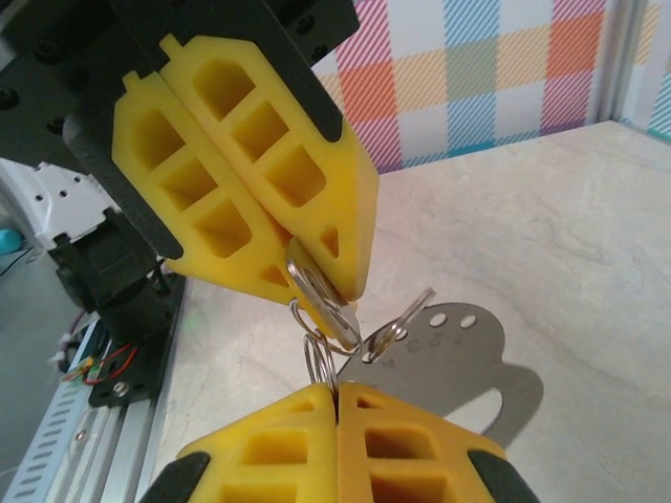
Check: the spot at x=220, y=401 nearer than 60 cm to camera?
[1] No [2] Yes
2
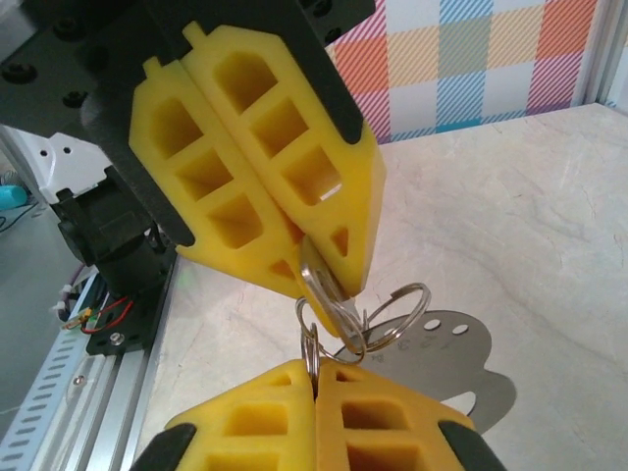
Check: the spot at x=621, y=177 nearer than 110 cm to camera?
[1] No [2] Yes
2
